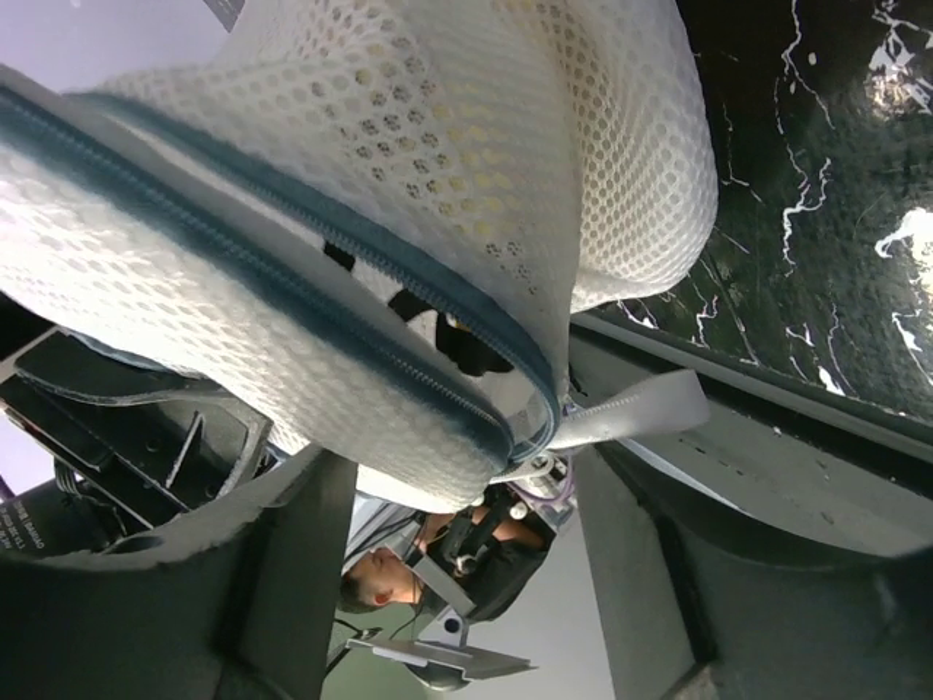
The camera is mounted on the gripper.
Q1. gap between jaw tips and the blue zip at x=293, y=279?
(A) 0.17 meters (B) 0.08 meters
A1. B

